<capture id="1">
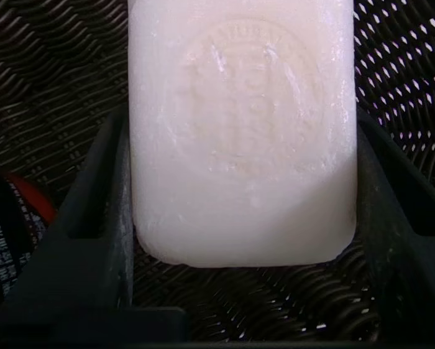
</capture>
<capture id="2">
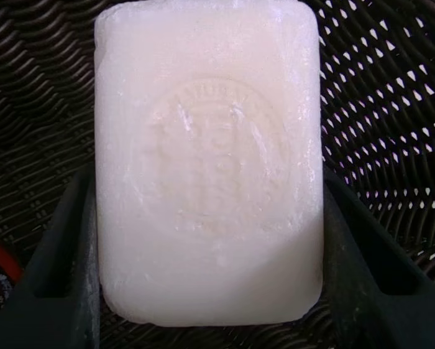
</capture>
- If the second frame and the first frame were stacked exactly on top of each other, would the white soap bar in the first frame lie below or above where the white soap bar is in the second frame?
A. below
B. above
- B. above
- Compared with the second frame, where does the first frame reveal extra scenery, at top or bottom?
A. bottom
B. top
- A. bottom
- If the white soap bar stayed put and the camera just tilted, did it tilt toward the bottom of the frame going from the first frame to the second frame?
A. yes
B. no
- B. no
